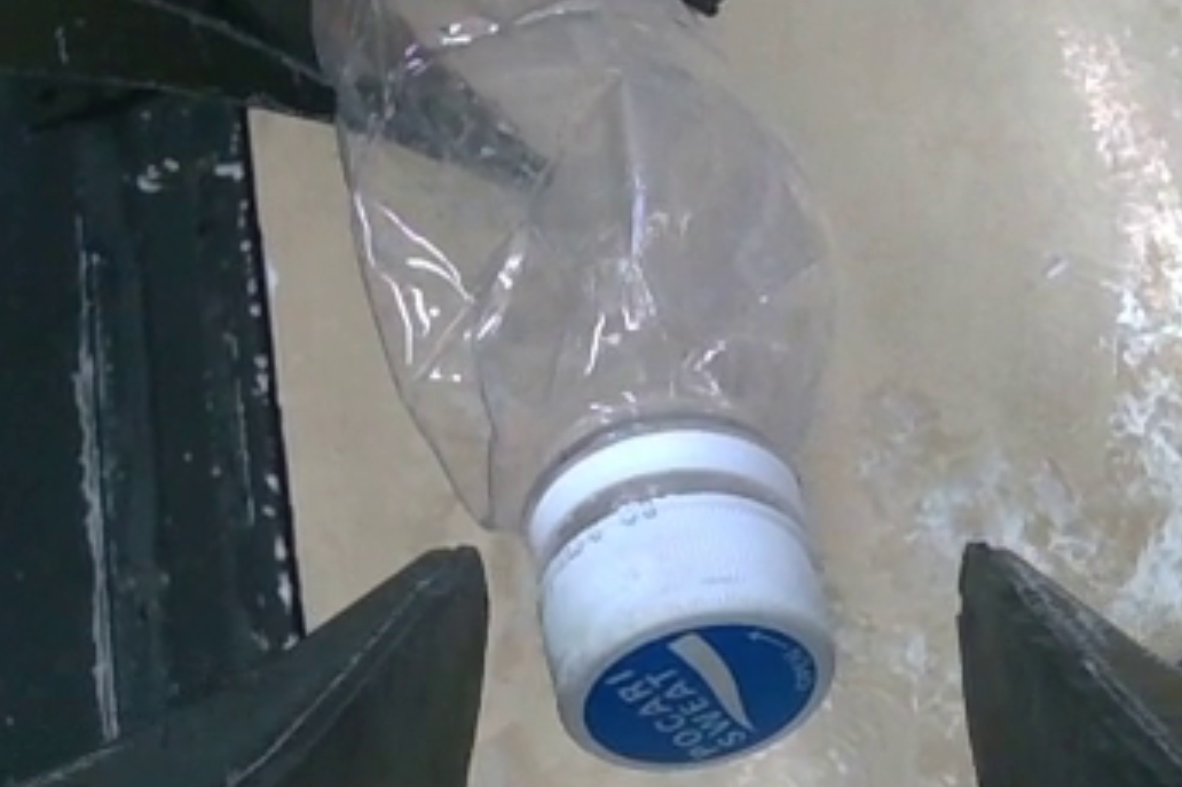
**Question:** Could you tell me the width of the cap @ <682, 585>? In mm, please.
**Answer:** 29 millimeters.

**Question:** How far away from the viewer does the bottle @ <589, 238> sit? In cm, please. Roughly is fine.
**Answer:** 16 centimeters.

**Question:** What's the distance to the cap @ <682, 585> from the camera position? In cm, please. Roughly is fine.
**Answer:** 13 centimeters.

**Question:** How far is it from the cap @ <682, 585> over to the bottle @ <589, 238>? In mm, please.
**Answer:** 47 millimeters.

